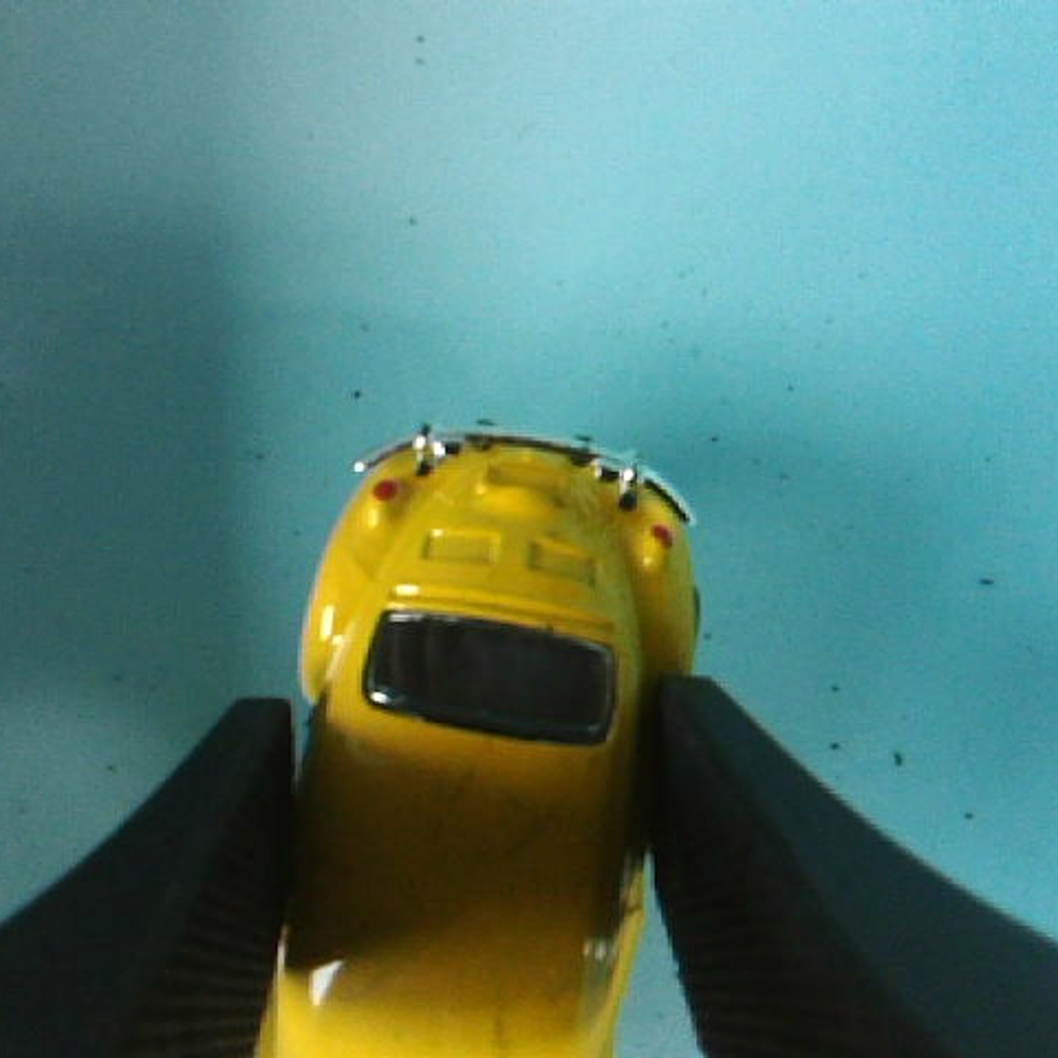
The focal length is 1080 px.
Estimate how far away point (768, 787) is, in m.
0.091
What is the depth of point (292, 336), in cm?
16.9
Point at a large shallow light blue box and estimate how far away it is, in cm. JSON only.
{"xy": [860, 263], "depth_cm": 16.9}
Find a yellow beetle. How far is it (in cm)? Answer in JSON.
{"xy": [503, 607], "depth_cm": 10.7}
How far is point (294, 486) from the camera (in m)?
0.168
